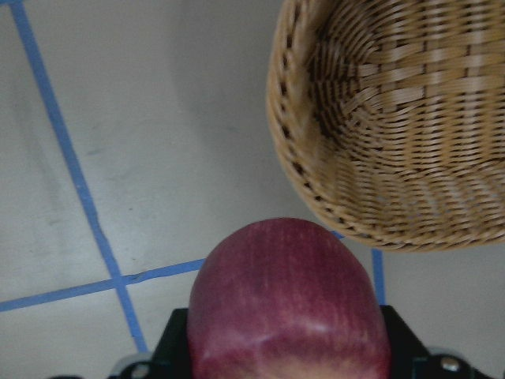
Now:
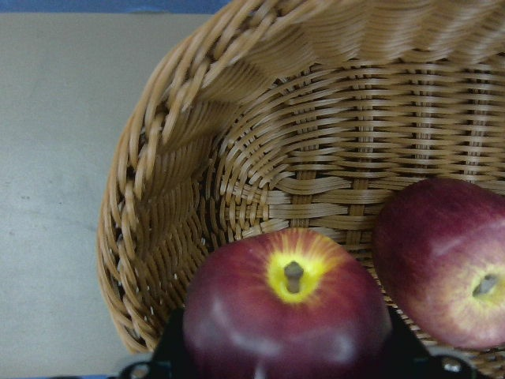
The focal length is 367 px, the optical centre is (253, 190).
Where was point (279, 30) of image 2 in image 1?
out of view
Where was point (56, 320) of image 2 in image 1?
[214, 206]
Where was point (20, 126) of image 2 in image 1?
[174, 54]
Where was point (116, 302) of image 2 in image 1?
[287, 141]
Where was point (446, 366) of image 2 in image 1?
on the gripper
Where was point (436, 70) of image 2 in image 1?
out of view
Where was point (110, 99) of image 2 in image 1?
[235, 19]
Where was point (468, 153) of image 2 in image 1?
out of view
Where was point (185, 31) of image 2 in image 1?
out of view
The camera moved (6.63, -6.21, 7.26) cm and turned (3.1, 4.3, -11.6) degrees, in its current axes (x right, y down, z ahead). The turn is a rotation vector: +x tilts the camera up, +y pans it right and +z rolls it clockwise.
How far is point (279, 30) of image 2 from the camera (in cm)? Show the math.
Match in image 1: out of view, so can't triangulate
Estimated depth ~ 13.1 cm
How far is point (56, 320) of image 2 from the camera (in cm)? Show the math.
Match in image 1: (214, 206)
Lens distortion: small
With the camera's turn undone = (214, 206) rotated by (-3.1, -4.3, 11.6) degrees = (181, 215)
Disparity in x = 181 - 56 = 125 px
Pixels from centre = 181 - 253 = -72 px
Depth = (focal length * move right - pixels from centre * move ahead) / disparity = (367 * 6.63 - (-72) * 7.26) / 125 = (2433.21 - (-522.72)) / 125 = 2955.93 / 125 = 23.6 cm
